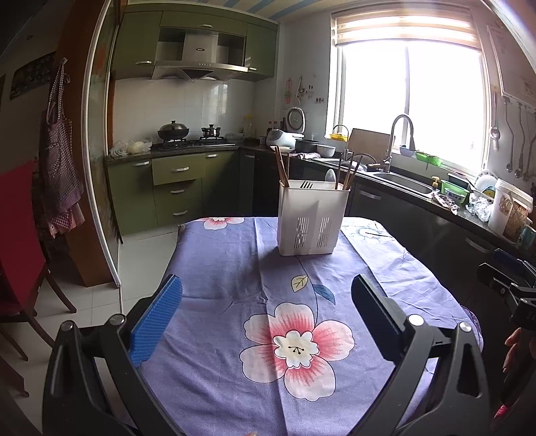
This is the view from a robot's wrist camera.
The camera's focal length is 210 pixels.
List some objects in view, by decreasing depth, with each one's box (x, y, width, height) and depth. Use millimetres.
white rice cooker: [266, 129, 38, 20], 1711 mm
black wok: [157, 120, 32, 21], 1654 mm
stainless steel range hood: [151, 32, 97, 49], 1512 mm
silver faucet: [332, 124, 22, 38], 1492 mm
wooden cutting board: [348, 128, 42, 34], 1340 mm
silver faucet: [382, 114, 33, 59], 1173 mm
green plastic basket: [416, 151, 26, 15], 1010 mm
white plastic bucket: [277, 180, 72, 76], 424 mm
purple floral tablecloth: [140, 218, 332, 218], 257 mm

